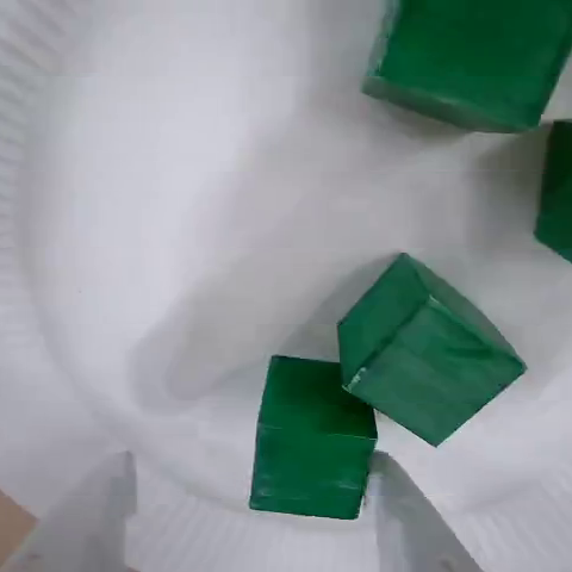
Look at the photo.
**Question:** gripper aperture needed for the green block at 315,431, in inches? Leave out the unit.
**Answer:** 0.9

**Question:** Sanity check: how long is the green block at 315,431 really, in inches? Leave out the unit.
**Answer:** 1.3

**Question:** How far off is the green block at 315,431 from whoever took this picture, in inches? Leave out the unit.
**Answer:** 3.1

